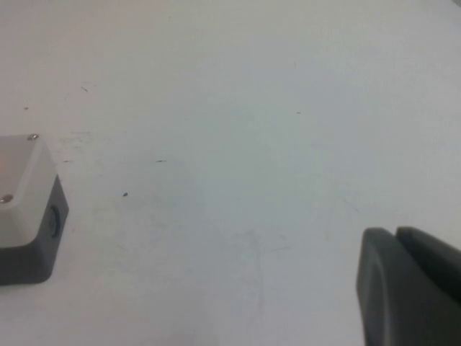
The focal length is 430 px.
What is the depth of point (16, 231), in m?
0.243
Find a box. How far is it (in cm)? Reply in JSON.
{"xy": [25, 209], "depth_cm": 24.1}
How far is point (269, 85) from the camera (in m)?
0.455
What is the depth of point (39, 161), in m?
0.261
